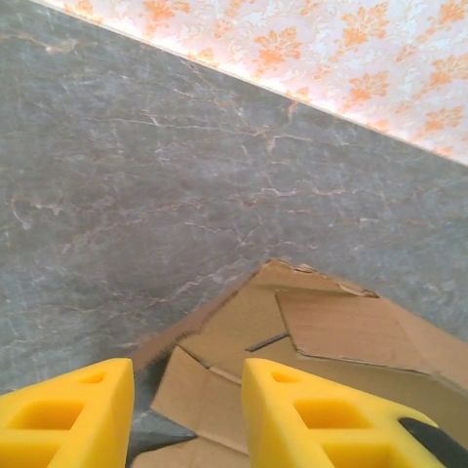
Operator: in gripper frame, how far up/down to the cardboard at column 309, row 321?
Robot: 1.1 in down
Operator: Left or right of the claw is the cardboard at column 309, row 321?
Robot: right
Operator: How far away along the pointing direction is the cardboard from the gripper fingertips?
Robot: 2.2 in
